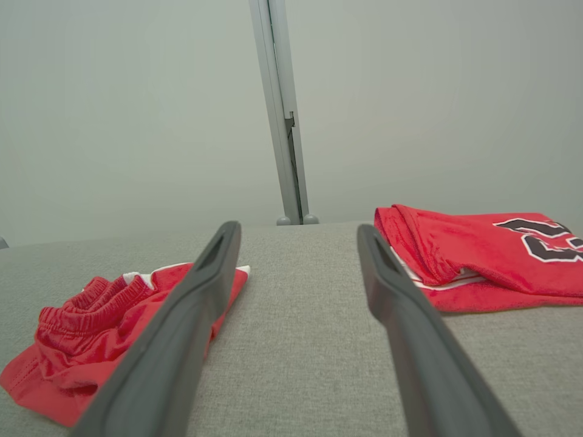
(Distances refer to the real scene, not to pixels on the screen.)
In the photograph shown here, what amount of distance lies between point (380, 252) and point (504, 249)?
0.936 ft

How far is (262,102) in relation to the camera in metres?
0.67

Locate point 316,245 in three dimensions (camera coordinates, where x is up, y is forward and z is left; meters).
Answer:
(-0.036, 0.402, -0.033)

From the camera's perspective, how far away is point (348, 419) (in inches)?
7.72

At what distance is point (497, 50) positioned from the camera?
55.7 centimetres

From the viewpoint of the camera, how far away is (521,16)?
525 mm

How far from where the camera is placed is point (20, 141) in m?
0.82

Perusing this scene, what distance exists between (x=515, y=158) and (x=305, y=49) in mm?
519

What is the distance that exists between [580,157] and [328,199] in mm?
568

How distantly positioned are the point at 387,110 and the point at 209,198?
1.613 ft

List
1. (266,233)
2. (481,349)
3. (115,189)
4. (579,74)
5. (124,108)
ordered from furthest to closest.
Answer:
(115,189) > (124,108) > (579,74) > (266,233) > (481,349)

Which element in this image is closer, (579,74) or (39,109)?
(579,74)

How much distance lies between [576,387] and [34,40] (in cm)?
108.2

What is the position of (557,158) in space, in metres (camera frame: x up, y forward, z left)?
(0.132, 0.625, -0.588)

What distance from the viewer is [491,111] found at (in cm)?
60.6

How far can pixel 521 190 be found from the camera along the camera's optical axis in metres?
0.67

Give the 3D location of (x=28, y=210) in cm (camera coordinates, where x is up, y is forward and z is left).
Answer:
(2.6, 92.6, 81.3)

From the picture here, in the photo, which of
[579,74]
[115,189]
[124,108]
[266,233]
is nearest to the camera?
[266,233]

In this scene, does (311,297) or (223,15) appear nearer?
(311,297)

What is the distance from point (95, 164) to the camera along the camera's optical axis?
0.81 m

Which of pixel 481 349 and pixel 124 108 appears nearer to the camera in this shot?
pixel 481 349

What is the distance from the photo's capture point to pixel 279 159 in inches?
28.67

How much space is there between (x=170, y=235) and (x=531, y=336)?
0.49 metres
